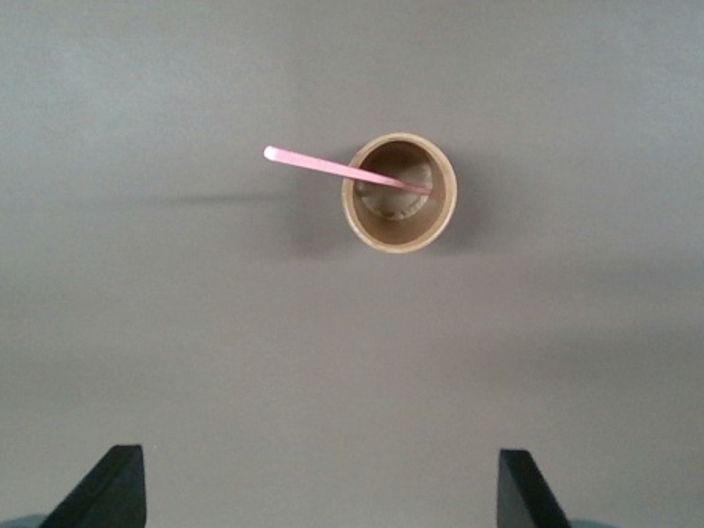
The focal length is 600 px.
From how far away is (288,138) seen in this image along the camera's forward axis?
52.9cm

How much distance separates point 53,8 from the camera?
51.5cm

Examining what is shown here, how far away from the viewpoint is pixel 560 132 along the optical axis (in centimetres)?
51.7

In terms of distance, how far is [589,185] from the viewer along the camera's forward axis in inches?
20.67

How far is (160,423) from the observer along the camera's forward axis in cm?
59.1

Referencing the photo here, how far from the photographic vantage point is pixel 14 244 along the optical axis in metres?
0.56

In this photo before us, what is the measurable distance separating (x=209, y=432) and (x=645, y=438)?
1.378 ft

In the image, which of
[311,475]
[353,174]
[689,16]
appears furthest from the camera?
[311,475]

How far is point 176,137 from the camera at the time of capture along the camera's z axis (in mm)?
534

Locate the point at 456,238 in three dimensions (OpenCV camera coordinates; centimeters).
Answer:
(9.4, -2.3, 54.1)

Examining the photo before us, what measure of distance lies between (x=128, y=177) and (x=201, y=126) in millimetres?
82

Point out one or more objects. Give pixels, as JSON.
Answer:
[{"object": "chopstick", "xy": [331, 166]}]

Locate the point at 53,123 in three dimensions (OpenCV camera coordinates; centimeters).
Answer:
(-26.6, -12.6, 53.6)

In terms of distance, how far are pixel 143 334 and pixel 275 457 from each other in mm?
174

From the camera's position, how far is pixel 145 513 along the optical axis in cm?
16.0

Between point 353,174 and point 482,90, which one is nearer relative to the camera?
point 353,174

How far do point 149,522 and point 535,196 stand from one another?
0.49 metres

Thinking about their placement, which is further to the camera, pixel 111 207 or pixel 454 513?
pixel 454 513
